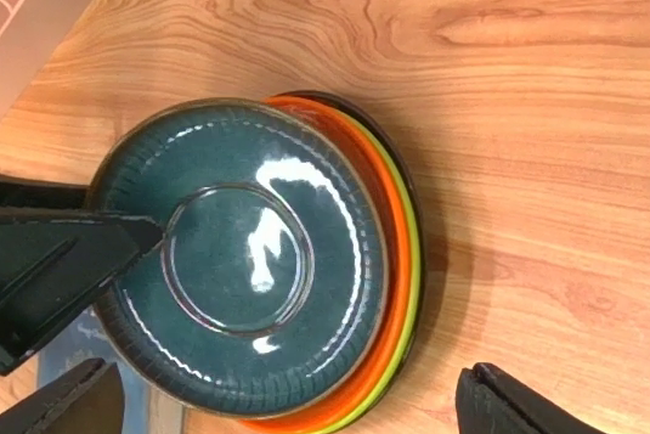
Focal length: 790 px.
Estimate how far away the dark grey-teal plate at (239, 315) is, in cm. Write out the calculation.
True span ~ 13.5 cm
Edge pixels: (229, 100), (251, 415)
Span in the image = sqrt((251 - 229)**2 + (415 - 100)**2) = 316 px
Depth = focal length * true span / span in the image = 790 * 13.5 / 316 = 33.8 cm
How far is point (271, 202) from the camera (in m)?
0.327
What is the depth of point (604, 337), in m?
0.280
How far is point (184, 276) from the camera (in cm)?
35.3
